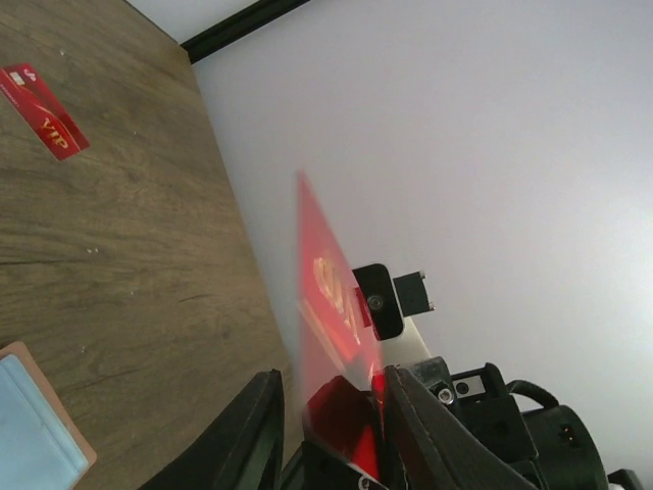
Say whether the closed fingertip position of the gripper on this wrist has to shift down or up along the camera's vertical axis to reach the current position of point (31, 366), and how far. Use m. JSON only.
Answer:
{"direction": "down", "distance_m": 0.048}

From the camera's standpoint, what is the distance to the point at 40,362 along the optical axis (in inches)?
11.16

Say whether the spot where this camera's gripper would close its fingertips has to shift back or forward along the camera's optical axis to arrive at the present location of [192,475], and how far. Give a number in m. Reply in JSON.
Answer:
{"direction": "back", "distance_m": 0.041}

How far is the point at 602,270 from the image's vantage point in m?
0.605

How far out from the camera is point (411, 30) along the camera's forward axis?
2.246 ft

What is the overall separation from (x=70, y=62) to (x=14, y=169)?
0.176 meters

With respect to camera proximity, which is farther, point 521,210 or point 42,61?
point 521,210

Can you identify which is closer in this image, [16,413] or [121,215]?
[16,413]

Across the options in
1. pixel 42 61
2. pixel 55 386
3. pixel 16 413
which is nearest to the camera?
pixel 16 413

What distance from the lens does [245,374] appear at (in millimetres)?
529

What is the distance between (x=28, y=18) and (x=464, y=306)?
66.5 centimetres

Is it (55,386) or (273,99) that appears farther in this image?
(273,99)

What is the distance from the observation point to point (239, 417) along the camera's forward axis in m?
0.071

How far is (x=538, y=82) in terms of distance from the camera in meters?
0.633

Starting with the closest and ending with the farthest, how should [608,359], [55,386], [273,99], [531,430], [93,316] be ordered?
1. [531,430]
2. [55,386]
3. [93,316]
4. [608,359]
5. [273,99]

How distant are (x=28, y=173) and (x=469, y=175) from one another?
1.919 ft

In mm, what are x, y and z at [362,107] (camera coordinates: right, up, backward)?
(56, 248, -704)

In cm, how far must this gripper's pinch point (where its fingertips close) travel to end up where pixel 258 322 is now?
53.8

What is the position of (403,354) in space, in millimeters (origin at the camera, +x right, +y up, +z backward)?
(38, -56, -211)

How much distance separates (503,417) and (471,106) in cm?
58.9

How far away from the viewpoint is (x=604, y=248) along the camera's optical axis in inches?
23.83

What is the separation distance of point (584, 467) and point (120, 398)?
1.110 ft

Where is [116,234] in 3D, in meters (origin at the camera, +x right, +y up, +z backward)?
(-0.216, 0.014, -0.400)

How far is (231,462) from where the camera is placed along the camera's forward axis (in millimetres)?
58

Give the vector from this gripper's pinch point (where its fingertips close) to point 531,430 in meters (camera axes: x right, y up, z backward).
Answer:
(0.116, -0.071, -0.136)

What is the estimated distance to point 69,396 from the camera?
294mm

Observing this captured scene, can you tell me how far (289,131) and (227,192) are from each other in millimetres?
168
